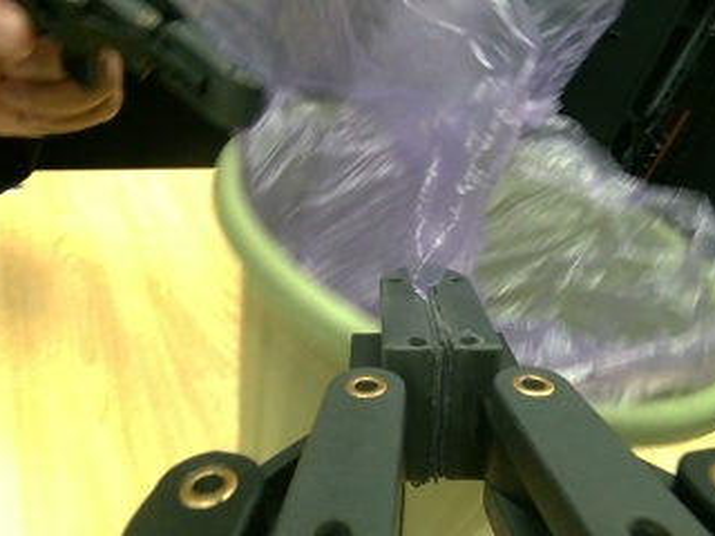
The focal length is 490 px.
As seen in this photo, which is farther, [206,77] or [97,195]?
[97,195]

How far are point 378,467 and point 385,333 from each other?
0.030m

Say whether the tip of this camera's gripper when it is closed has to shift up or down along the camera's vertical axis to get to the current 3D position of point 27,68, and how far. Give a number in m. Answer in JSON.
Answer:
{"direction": "up", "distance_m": 0.094}

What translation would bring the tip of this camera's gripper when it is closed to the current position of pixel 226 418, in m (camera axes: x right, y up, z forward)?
(-0.098, -0.091, 0.206)

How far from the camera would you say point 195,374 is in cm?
34.1

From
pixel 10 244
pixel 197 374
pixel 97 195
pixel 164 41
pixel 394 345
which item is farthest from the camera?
pixel 97 195

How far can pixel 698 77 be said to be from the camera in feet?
5.559

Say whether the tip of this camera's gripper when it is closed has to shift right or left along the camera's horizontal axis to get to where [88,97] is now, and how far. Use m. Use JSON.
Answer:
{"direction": "left", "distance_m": 0.142}

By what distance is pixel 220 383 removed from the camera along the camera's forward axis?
340 millimetres

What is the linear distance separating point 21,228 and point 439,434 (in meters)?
0.456

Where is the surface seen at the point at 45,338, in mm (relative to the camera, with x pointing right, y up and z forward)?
(-211, -48, 337)

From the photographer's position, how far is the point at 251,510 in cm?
5.2

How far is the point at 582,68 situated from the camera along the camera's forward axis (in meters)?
1.440

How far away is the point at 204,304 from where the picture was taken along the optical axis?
0.399m

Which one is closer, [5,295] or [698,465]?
[698,465]

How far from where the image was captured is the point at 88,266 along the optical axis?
0.402m

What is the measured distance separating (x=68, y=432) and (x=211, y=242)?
21.9 centimetres

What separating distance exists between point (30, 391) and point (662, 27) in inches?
62.64

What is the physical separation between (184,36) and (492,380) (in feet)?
0.556

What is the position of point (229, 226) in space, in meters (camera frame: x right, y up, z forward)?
(-0.037, 0.012, 0.143)

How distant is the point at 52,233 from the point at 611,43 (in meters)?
1.508

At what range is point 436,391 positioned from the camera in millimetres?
79

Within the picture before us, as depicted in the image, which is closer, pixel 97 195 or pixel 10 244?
pixel 10 244

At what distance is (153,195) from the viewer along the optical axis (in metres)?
0.507

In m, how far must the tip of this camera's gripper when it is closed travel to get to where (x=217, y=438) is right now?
0.239

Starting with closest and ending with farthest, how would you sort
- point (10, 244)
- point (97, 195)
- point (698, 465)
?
point (698, 465)
point (10, 244)
point (97, 195)

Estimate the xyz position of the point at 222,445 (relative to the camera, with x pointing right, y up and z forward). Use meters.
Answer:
(-0.083, -0.109, 0.302)
